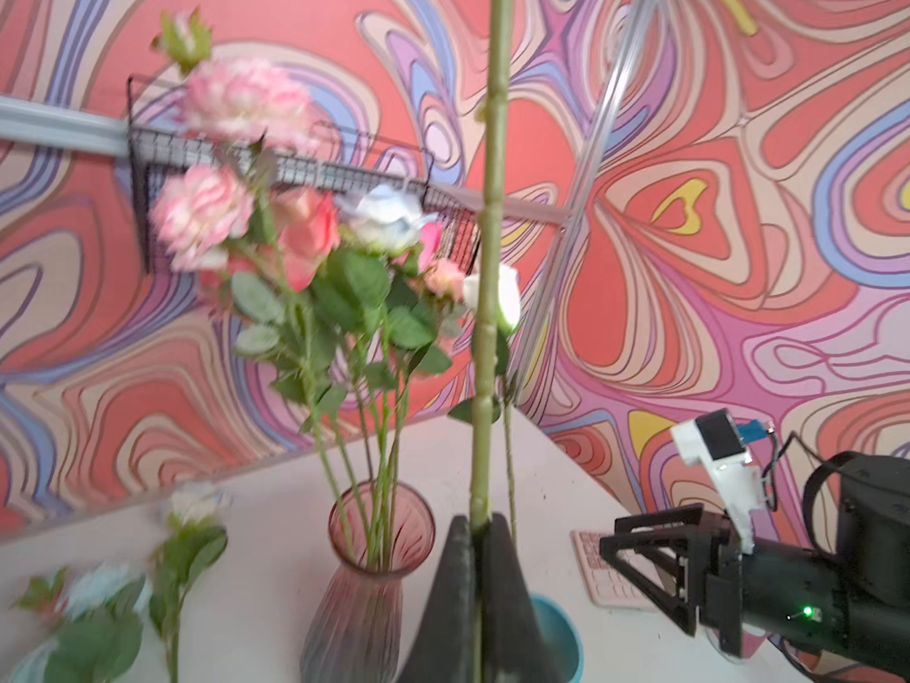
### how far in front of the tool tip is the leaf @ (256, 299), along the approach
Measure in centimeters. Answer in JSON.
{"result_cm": 20.7}

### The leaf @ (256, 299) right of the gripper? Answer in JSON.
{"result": false}

